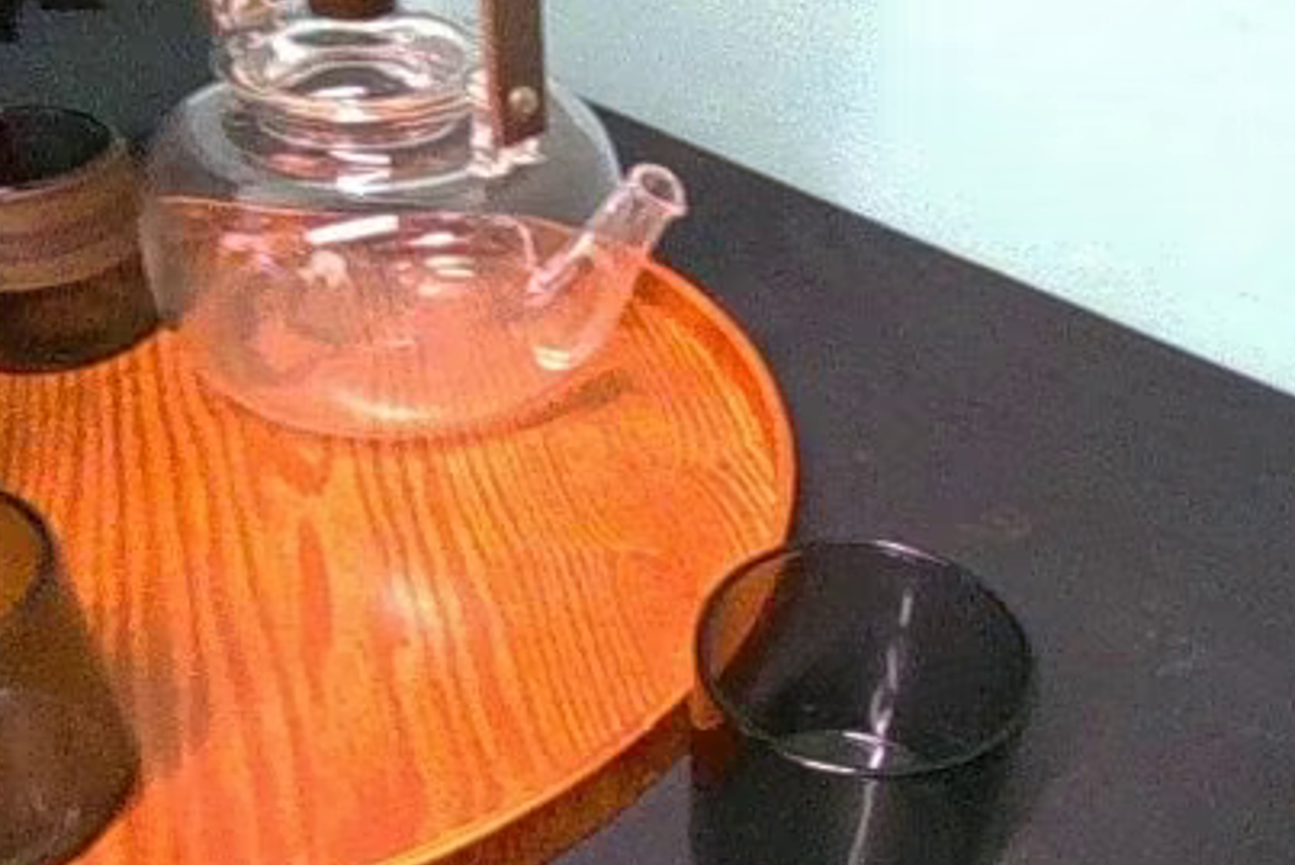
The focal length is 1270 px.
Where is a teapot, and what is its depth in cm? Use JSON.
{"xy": [393, 233], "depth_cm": 33.5}
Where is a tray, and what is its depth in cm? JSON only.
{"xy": [400, 657], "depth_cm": 30.9}
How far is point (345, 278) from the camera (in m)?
0.338
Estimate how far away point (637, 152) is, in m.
0.561
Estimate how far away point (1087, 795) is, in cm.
29.1
